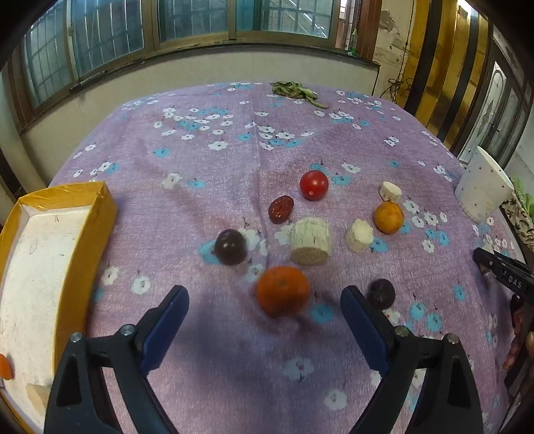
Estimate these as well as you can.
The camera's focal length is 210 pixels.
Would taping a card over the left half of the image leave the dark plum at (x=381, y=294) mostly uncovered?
Yes.

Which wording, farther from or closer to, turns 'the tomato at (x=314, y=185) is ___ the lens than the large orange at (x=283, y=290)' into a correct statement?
Farther from.

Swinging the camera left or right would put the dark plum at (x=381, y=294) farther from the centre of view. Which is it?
Left.

